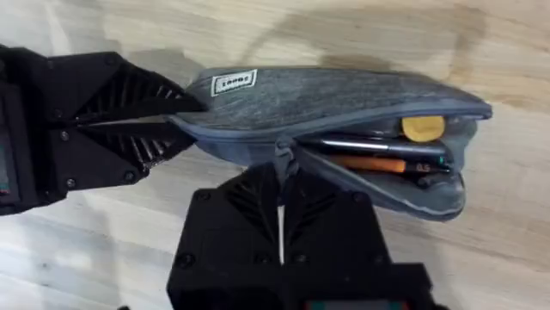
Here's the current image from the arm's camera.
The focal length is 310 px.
the orange pen at (x=377, y=162)/the spot at (x=57, y=22) farther from lens	spot at (x=57, y=22)
the spot at (x=528, y=213)/the silvery pen at (x=369, y=144) farther from lens	spot at (x=528, y=213)
the spot at (x=391, y=226)/the bag at (x=345, y=95) farther from lens	spot at (x=391, y=226)
the spot at (x=379, y=53)/the spot at (x=235, y=188) farther from lens	spot at (x=379, y=53)
distance the spot at (x=391, y=226) to the bag at (x=345, y=95) (metres)	0.164
the silvery pen at (x=369, y=144) / the orange pen at (x=377, y=162) distance (metres)	0.016
